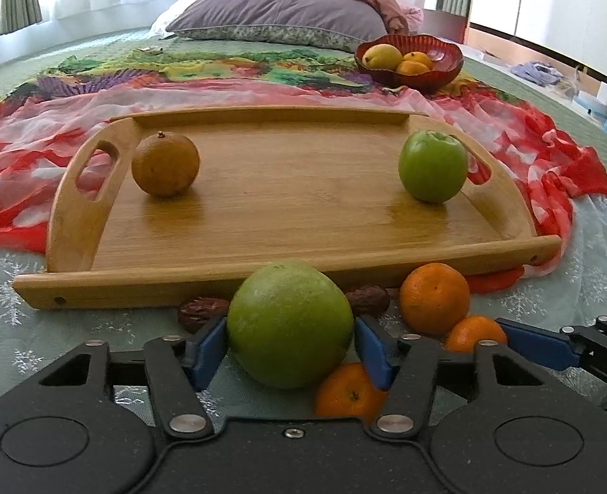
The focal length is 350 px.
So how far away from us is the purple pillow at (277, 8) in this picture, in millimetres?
831mm

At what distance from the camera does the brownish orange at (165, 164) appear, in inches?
8.9in

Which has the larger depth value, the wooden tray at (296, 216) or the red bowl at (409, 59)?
the red bowl

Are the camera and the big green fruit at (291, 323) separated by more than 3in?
yes

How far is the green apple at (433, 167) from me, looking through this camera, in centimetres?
24.9cm

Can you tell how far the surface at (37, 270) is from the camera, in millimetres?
189mm

